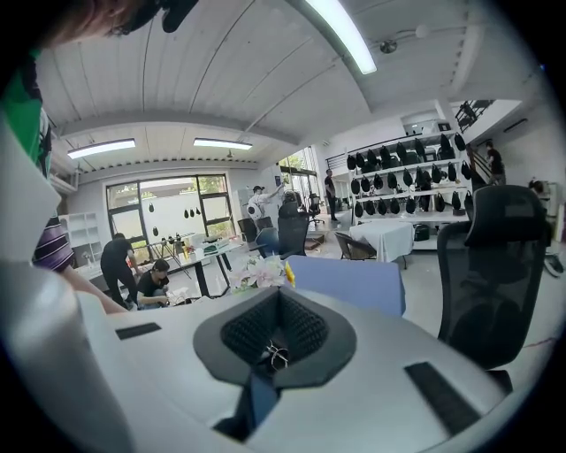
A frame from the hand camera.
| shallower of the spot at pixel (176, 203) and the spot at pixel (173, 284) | spot at pixel (173, 284) |
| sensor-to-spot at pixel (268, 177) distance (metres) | 5.01 |
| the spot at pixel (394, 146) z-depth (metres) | 1.56 |
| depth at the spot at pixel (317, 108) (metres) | 2.07 |
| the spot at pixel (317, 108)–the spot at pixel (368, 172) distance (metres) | 1.57 |
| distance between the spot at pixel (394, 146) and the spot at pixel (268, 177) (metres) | 4.18 |
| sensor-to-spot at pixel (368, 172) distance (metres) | 1.94 |
